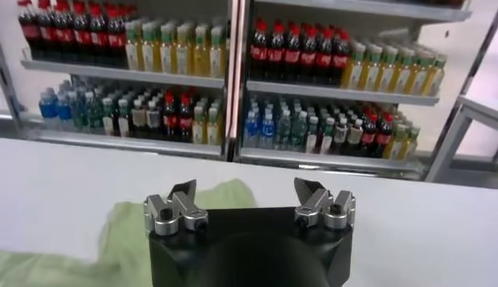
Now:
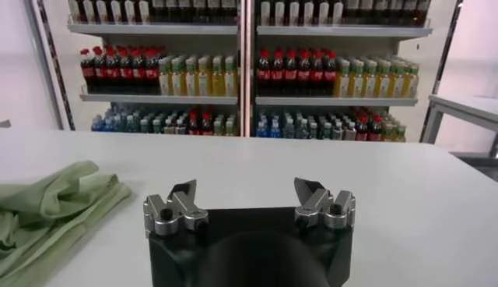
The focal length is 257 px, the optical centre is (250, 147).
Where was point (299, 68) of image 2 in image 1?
[304, 49]
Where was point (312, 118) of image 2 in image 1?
[312, 111]
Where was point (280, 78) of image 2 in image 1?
[279, 59]
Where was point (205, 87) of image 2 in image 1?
[184, 64]
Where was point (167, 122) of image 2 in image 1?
[137, 103]
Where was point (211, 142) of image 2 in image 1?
[166, 173]
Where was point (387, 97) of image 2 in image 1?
[404, 93]
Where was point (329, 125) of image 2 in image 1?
[332, 121]
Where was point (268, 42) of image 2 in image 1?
[265, 13]
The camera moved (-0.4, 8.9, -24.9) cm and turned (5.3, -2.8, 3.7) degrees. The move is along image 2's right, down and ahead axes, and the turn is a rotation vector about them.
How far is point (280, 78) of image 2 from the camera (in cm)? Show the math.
Match in image 1: (279, 59)
Lens distortion: small
Without the rotation = (279, 59) rotated by (-5.3, 2.8, -3.7) degrees = (286, 82)
Disparity in x = 286 - 280 = 6 px, too small to triangulate
Estimated depth: about 141.3 cm
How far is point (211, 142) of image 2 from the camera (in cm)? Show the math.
Match in image 1: (166, 173)
Lens distortion: small
Without the rotation = (166, 173) rotated by (-5.3, 2.8, -3.7) degrees = (181, 202)
Disparity in y = 202 - 142 = 60 px
Pixels from centre = 202 - 147 = 55 px
Depth = (focal length * move down - pixels from centre * move ahead) / disparity = (257 * 8.9 - 55 * (-24.9)) / 60 = (2287.3 - (-1369.5)) / 60 = 3656.8 / 60 = 60.9 cm
